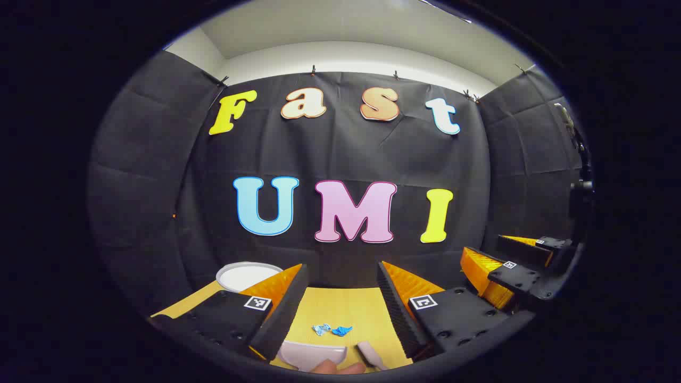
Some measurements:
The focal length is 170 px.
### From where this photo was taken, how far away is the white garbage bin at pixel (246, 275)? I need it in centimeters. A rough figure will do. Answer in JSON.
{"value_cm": 43}

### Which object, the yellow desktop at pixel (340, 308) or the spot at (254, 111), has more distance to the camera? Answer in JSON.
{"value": "spot at (254, 111)"}

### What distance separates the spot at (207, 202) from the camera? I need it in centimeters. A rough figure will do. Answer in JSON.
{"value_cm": 59}

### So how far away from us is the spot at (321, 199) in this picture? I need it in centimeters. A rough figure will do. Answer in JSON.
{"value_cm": 60}

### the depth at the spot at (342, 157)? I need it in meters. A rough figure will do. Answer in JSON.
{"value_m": 0.59}

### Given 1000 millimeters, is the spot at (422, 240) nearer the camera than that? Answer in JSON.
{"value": true}

